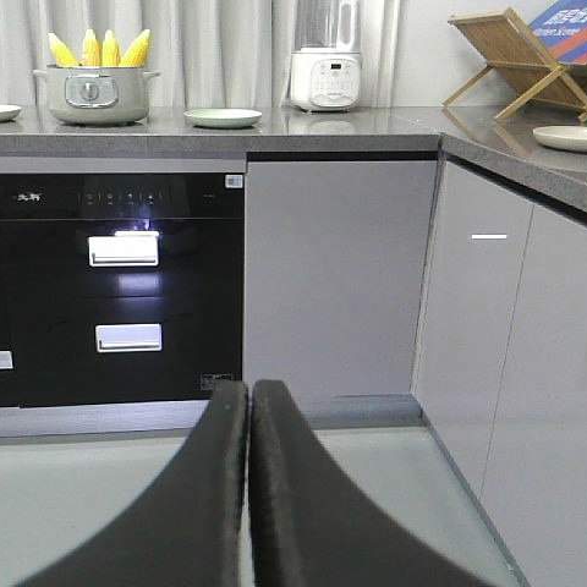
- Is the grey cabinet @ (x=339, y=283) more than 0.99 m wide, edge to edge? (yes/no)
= no
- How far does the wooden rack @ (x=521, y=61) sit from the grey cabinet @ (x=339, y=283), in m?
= 0.81
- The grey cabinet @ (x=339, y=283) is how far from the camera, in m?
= 1.57
